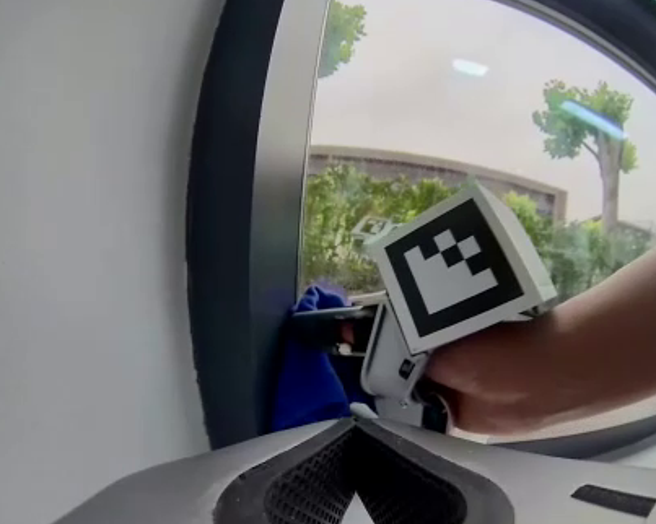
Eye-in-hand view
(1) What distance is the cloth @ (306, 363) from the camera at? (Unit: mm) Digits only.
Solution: 220
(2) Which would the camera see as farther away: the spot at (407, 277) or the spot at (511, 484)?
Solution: spot at (407, 277)
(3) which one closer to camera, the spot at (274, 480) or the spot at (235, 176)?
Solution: spot at (274, 480)
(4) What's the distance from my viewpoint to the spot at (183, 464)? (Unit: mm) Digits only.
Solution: 46
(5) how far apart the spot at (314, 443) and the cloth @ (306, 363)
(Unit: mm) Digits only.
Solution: 167
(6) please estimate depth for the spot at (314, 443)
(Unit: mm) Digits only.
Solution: 60
